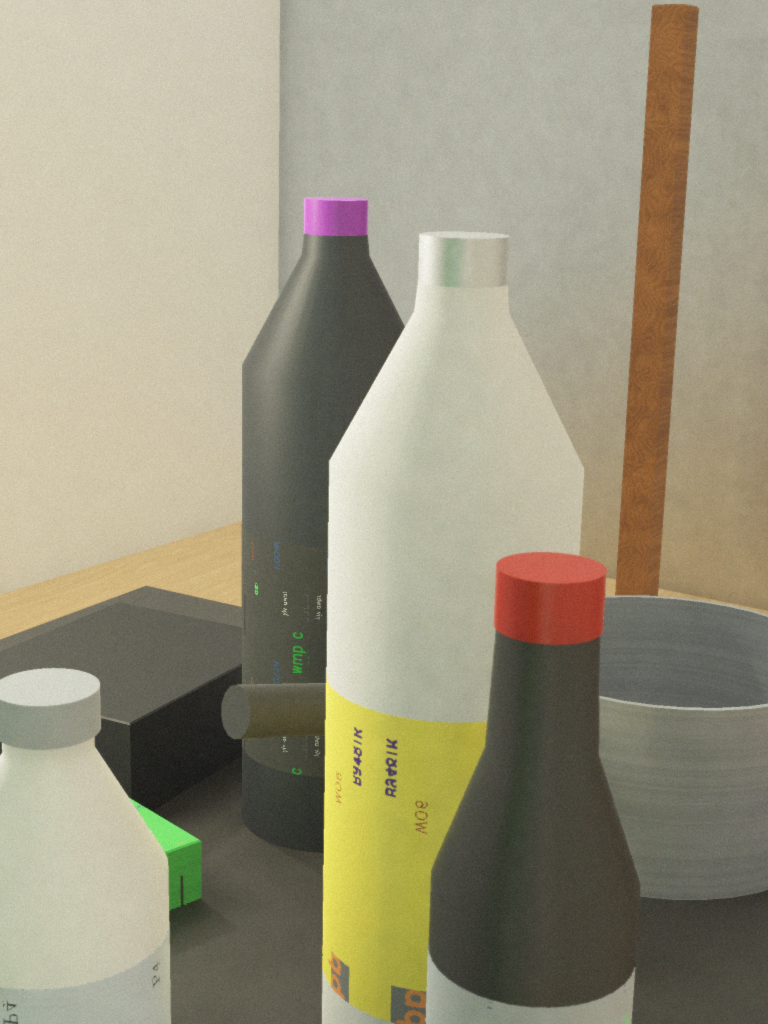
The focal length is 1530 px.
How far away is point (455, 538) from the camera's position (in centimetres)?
49.2

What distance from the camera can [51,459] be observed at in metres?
4.163

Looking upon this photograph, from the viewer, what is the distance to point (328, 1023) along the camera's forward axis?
0.568m

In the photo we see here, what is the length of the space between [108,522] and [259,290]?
0.908 metres

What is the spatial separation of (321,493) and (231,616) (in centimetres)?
41.0

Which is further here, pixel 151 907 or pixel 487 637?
pixel 487 637

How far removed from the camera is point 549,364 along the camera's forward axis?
14.228ft

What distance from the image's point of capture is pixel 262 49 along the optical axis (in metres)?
4.599

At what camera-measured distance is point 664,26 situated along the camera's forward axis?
10.946 feet

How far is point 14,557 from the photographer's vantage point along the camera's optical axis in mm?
4109

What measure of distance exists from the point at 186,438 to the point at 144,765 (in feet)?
12.693

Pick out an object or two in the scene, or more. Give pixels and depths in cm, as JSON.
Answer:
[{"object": "bottle", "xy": [537, 825], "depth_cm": 41.4}]

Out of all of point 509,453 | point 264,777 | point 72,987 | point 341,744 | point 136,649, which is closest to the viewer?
point 72,987

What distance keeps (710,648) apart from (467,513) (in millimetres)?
392

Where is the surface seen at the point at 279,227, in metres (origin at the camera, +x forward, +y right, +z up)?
(4.795, -0.326, 0.889)

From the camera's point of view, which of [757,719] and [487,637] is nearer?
[487,637]

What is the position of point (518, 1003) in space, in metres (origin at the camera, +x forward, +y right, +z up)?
(0.418, 0.037, -0.134)

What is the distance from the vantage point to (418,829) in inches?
20.43
